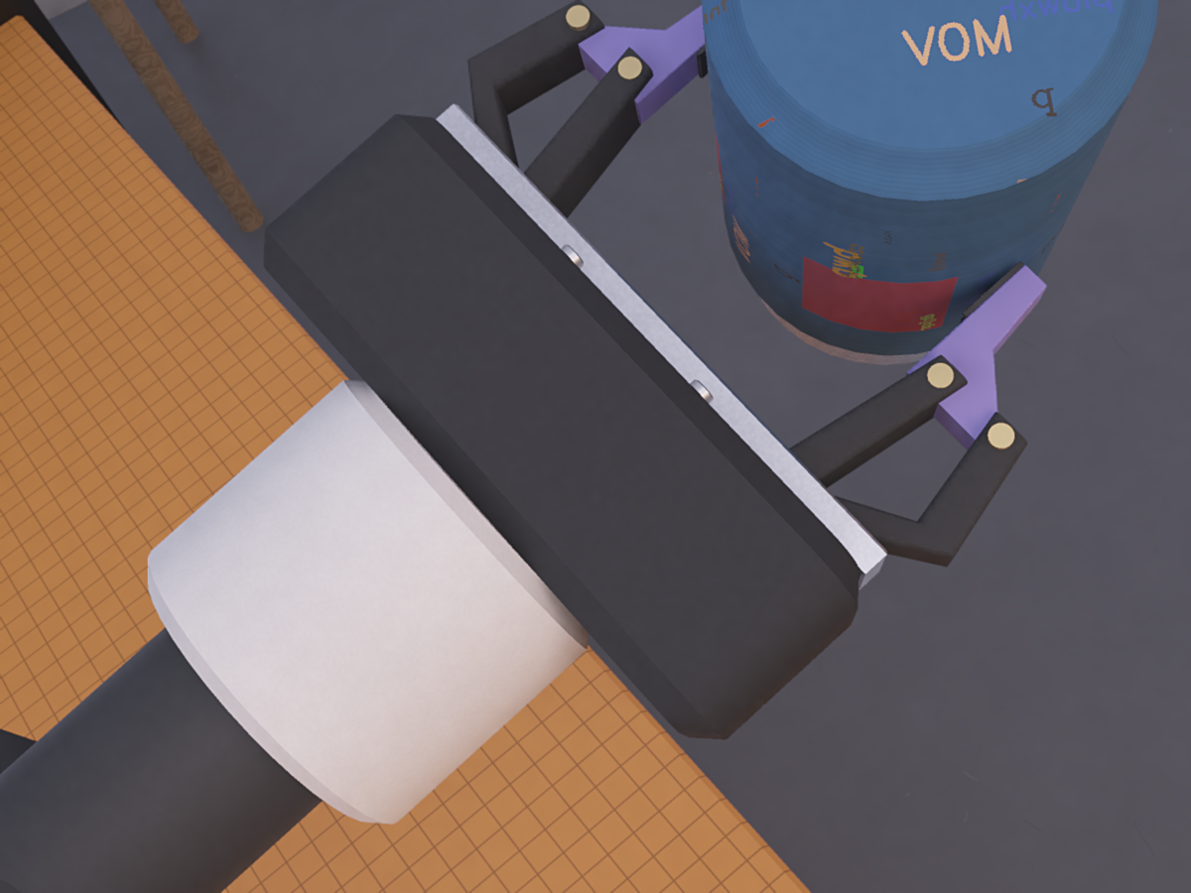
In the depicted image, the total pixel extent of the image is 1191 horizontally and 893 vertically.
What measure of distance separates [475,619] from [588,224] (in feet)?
4.425

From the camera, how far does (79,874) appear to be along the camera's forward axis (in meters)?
0.268

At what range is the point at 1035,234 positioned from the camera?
0.907ft

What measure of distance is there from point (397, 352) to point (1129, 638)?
1.021 metres

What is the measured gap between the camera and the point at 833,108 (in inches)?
9.46

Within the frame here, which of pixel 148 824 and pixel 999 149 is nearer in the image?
pixel 999 149

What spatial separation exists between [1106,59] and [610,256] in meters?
1.325

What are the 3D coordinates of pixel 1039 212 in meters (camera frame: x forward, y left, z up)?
(0.263, -0.074, 0.039)

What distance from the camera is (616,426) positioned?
0.267 metres

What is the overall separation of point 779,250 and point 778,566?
65mm

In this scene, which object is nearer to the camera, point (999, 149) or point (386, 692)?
point (999, 149)

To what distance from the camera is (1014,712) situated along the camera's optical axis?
1.175 m

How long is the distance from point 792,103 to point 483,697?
11.2 cm

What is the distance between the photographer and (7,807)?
0.274 m

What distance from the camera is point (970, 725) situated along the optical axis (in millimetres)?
1179

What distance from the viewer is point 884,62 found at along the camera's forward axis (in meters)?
0.241

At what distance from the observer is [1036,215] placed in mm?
264

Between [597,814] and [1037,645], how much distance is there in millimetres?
797

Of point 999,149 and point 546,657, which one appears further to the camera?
point 546,657

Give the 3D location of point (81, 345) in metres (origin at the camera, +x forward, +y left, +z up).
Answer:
(0.664, 0.216, 0.042)

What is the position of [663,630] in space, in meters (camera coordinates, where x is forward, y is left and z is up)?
(0.259, -0.011, -0.030)
